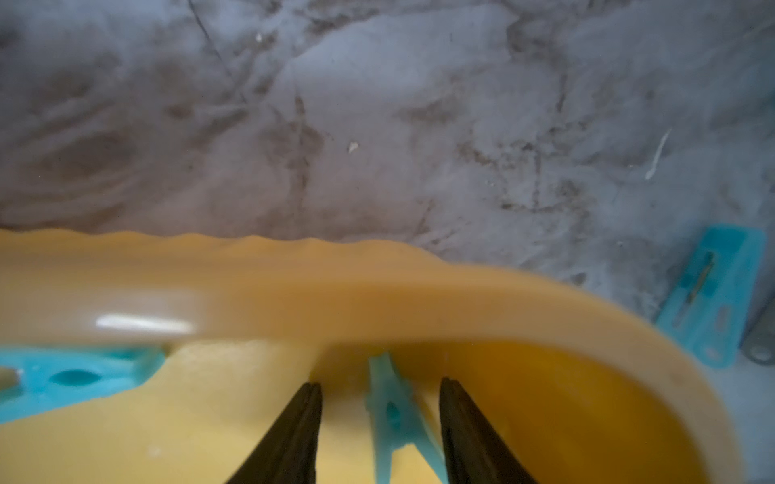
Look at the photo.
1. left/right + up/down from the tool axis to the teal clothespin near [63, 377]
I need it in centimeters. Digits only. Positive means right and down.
-8.5, -2.5
